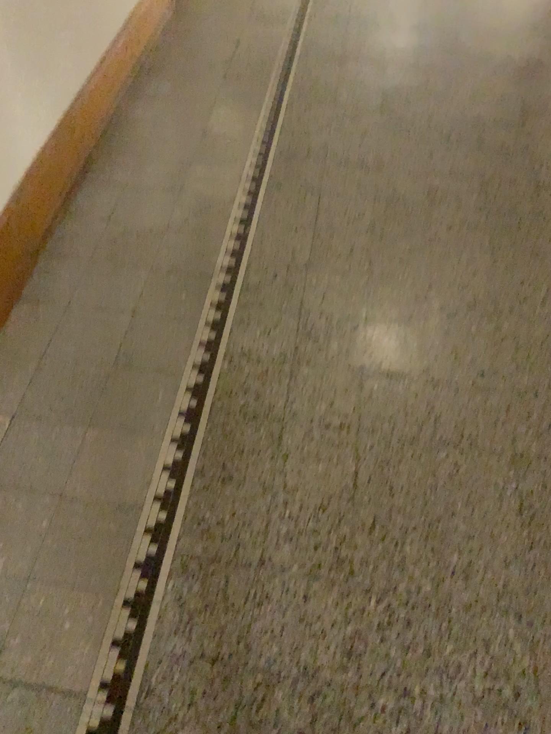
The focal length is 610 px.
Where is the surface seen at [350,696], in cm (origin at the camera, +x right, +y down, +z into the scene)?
(15, 68, 123)

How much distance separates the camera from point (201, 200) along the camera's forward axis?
7.16 ft

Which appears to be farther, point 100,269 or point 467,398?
point 100,269

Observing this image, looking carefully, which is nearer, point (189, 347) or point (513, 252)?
point (189, 347)

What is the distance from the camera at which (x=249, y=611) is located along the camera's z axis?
132 cm

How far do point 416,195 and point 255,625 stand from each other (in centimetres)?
161

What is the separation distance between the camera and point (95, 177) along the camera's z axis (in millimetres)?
2256

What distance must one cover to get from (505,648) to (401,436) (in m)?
0.54

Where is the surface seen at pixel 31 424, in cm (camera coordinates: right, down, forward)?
(-63, 17, 159)

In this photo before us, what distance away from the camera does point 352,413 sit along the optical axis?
1640 millimetres

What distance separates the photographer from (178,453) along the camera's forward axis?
1.55 metres

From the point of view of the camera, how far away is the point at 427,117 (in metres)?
2.57

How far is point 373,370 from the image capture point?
5.69 feet

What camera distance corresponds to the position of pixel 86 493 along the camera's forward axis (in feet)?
4.84

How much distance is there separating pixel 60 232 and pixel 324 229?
899mm

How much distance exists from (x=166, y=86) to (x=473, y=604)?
2.37 meters

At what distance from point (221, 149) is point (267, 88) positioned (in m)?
0.51

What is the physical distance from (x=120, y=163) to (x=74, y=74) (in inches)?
13.2

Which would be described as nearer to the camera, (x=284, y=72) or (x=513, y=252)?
(x=513, y=252)

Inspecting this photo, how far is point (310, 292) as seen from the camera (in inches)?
75.4

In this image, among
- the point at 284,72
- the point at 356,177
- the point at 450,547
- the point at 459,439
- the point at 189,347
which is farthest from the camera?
the point at 284,72

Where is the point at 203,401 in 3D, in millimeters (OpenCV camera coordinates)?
(-192, 114, 1652)

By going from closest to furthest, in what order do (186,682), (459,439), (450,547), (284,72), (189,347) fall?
(186,682)
(450,547)
(459,439)
(189,347)
(284,72)
